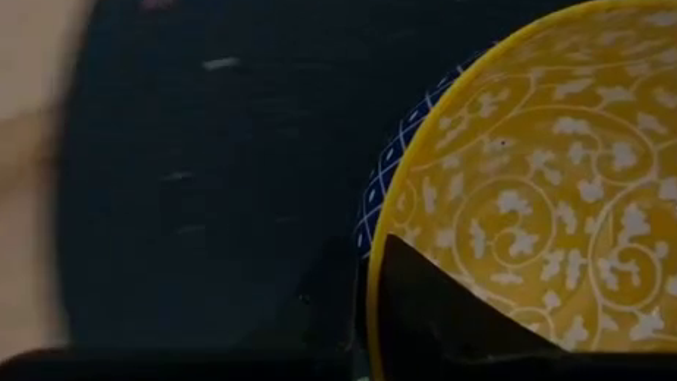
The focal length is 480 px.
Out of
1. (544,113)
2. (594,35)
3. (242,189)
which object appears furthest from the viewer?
(242,189)

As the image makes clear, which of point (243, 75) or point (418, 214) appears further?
point (243, 75)

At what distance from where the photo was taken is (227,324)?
6.27 inches

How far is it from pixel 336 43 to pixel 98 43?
74 mm

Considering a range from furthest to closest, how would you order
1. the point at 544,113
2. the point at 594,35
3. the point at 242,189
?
the point at 242,189 → the point at 544,113 → the point at 594,35

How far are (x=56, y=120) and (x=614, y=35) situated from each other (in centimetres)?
15.6

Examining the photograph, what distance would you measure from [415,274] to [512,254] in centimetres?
7.1

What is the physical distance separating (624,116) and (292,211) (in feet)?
0.338

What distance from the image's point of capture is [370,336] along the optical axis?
9.2cm

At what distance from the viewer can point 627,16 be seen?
10.7 centimetres

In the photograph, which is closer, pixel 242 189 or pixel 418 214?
pixel 418 214

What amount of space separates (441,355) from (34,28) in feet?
0.486

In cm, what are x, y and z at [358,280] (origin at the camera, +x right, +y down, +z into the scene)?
(0.3, 1.6, 8.6)

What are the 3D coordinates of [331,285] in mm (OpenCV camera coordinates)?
(-1, 15, 78)

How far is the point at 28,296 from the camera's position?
14.7 cm

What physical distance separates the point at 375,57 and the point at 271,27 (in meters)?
0.036

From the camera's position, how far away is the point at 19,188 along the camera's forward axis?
14.3cm

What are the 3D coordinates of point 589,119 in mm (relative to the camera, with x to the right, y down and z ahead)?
(71, -20, 136)

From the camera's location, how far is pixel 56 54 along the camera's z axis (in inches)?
5.52

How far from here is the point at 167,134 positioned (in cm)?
14.9

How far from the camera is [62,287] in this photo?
148 mm

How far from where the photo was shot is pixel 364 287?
0.092m

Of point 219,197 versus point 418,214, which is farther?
point 219,197
